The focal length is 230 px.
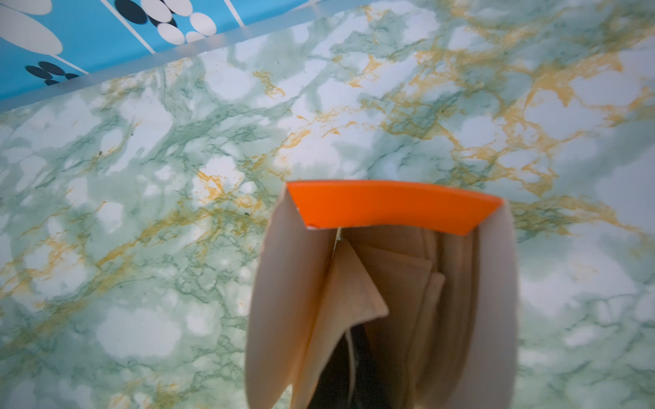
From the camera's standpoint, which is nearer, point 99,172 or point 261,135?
point 261,135

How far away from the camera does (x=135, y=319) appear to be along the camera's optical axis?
0.19m

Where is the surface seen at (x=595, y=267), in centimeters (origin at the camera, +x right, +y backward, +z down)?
(15.0, -13.8, 3.9)

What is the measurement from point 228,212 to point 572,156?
0.26 meters

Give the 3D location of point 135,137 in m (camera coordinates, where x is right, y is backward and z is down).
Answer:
(-0.213, -0.230, -0.058)

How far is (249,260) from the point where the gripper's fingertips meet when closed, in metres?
0.12

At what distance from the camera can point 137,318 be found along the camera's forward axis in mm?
193

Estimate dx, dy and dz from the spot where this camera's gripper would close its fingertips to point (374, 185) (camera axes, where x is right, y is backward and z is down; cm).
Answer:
(0.8, 4.0, -5.4)

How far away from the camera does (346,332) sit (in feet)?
0.23

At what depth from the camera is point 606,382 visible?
128 mm

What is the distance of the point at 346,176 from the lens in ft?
0.59

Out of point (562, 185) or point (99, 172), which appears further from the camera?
point (99, 172)

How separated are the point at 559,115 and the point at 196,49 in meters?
0.34

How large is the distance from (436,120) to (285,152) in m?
0.12

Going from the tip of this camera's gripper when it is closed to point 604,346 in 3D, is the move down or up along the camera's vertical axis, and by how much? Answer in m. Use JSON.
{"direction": "down", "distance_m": 0.030}

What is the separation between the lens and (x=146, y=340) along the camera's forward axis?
7.38 inches

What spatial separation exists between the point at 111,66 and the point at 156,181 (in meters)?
0.18

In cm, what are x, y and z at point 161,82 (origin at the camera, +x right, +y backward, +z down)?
(-19.2, -23.6, -11.3)

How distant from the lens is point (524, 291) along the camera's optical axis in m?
0.14

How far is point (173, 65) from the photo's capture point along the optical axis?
237 mm

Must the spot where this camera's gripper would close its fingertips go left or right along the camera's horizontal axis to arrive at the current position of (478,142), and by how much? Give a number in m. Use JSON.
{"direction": "right", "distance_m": 0.096}

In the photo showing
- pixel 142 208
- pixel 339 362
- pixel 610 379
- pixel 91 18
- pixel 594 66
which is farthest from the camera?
pixel 91 18

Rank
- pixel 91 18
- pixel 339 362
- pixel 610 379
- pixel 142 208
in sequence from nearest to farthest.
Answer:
pixel 339 362 < pixel 610 379 < pixel 142 208 < pixel 91 18

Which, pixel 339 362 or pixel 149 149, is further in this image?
pixel 149 149

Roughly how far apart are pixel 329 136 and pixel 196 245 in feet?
0.47

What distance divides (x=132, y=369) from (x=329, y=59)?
0.961 feet

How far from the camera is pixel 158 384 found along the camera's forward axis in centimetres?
17.9
